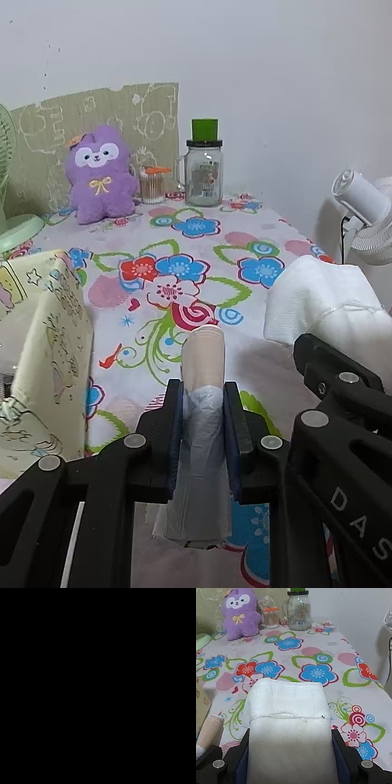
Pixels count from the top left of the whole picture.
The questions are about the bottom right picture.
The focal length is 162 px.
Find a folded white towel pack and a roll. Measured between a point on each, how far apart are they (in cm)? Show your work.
Folded white towel pack: at (291, 722), depth ~ 11.0 cm
Roll: at (210, 730), depth ~ 12.8 cm
Gap across the image ~ 7.4 cm
Depth gap = 12.8 - 11.0 = 1.8 cm
Straight-line distance = sqrt(gap across the image**2 + depth gap**2) = sqrt(7.4**2 + 1.8**2) = 7.6 cm
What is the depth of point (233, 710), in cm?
27.6
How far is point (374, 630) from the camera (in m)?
0.691
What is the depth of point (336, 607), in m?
0.618
